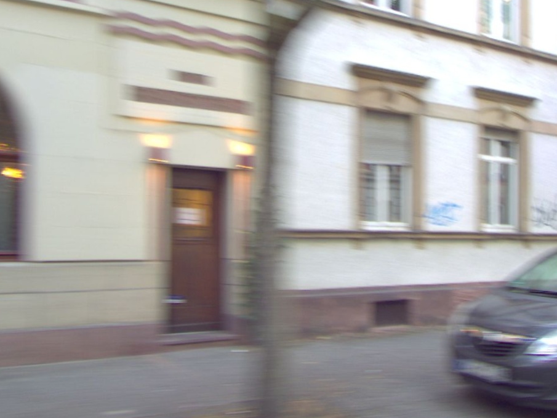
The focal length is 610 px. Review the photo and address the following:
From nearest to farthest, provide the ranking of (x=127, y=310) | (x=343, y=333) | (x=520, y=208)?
(x=127, y=310) → (x=343, y=333) → (x=520, y=208)

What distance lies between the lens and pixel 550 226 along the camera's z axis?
11.9 metres

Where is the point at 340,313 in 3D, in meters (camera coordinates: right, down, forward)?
(0.95, 1.53, 9.20)

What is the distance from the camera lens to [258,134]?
4.39m

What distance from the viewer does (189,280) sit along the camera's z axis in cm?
851

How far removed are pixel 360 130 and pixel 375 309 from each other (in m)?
2.77

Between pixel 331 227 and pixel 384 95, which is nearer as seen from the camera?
pixel 331 227

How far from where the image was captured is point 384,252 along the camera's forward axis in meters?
9.71

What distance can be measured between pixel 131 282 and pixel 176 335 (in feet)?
3.19

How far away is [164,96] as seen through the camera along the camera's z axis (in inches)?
315

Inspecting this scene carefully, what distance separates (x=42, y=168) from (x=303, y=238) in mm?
3702

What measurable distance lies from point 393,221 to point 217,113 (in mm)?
3568

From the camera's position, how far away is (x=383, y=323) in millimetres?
9564

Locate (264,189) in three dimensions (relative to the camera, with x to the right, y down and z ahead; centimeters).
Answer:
(-10, -13, 441)

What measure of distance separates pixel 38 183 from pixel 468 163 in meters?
7.12

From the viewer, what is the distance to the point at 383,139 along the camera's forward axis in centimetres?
1004

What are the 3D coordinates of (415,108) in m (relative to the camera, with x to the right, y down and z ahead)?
(2.29, -1.61, 10.10)

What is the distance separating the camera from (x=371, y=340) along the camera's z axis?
337 inches

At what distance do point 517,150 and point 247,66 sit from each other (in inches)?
334

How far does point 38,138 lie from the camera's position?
7.21m

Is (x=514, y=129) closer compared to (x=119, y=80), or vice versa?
(x=119, y=80)

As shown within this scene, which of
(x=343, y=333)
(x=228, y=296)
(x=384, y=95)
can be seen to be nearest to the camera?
(x=228, y=296)

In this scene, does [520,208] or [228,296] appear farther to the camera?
[520,208]
